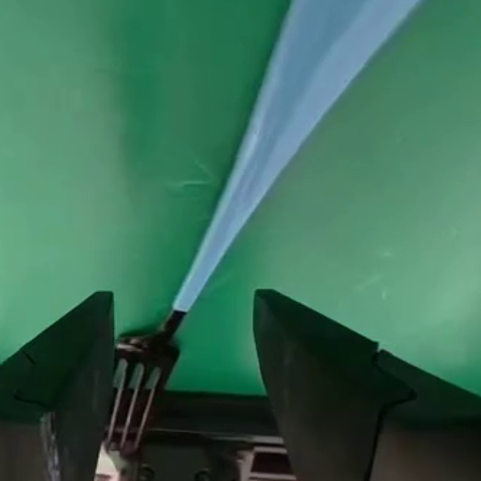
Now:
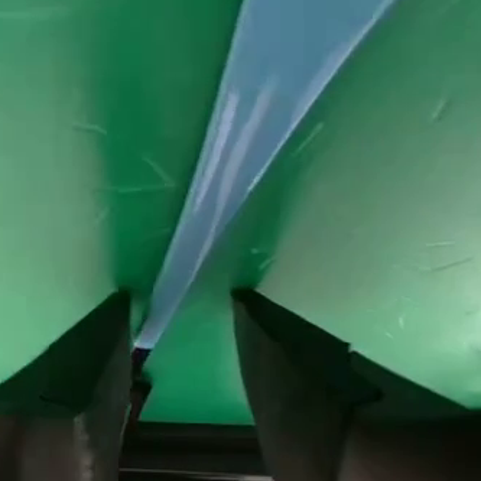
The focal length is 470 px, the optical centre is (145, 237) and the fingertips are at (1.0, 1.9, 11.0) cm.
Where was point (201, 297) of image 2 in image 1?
[228, 270]
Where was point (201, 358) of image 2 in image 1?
[222, 331]
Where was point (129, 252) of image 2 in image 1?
[168, 235]
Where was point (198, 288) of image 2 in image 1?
[227, 261]
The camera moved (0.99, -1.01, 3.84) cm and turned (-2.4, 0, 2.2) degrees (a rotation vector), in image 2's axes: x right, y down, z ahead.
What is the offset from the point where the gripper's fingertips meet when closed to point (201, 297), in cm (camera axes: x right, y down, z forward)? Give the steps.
Match in image 1: (228, 270)
Lens distortion: small
Without the rotation = (228, 270) rotated by (2.4, 0, -2.2) degrees = (229, 247)
Disparity in y = 247 - 297 = -50 px
Pixels from centre = 247 - 237 = 10 px
Depth = (focal length · move down - pixels from centre · move ahead) / disparity = (470 · (-1.01) - 10 · 3.84) / (-50) = (-474.7 - 38.4) / (-50) = -513.1 / (-50) = 10.3 cm
Right of the camera = (x - centre x) · depth / focal length = (201 - 145) · 10.3 / 470 = 1.2 cm
Down from the camera = (y - centre y) · depth / focal length = (297 - 237) · 10.3 / 470 = 1.3 cm
From the fingertips = (right, down, depth) - fingertips = (1.2, 1.3, 10.3) - (1.0, 1.9, 11.0) = (0.2, -0.6, -0.7) cm
Between the fingers? yes
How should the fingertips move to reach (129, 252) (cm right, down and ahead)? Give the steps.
Match in image 1: (168, 235)
Lens distortion: small
Without the rotation = (168, 235) rotated by (2.4, 0, -2.2) degrees = (168, 214)
Disparity in x = 168 - 129 = 39 px
Pixels from centre = 168 - 145 = 23 px
Depth = (focal length · move right - pixels from centre · move ahead) / disparity = (470 · 0.99 - 23 · 3.84) / 39 = (465.3 - 88.32) / 39 = 376.98 / 39 = 9.7 cm
Right of the camera = (x - centre x) · depth / focal length = (129 - 145) · 9.7 / 470 = -0.3 cm
Down from the camera = (y - centre y) · depth / focal length = (252 - 237) · 9.7 / 470 = 0.3 cm
From the fingertips = (right, down, depth) - fingertips = (-0.3, 0.3, 9.7) - (1.0, 1.9, 11.0) = (-1.3, -1.6, -1.3) cm
Between the fingers? no
